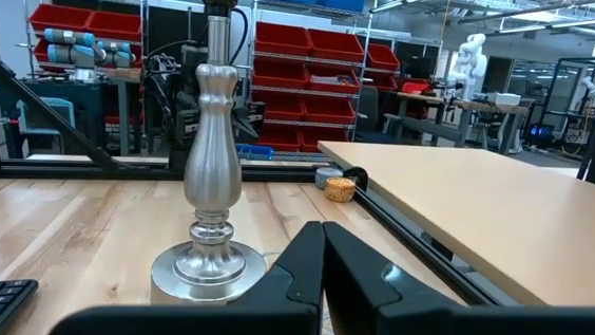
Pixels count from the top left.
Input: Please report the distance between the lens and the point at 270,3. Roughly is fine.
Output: 3.5 m
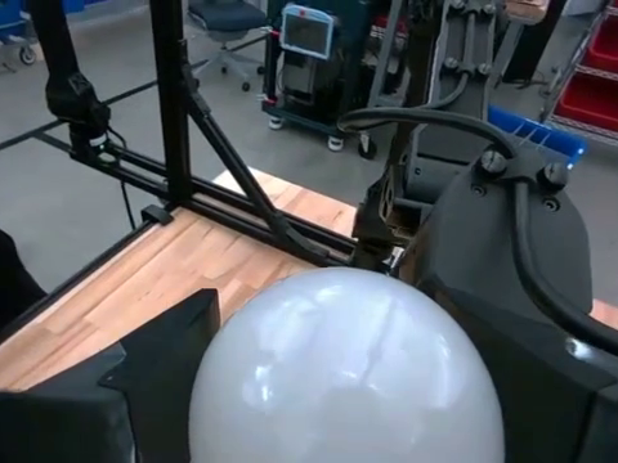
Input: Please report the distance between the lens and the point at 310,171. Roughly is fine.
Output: 2.4 m
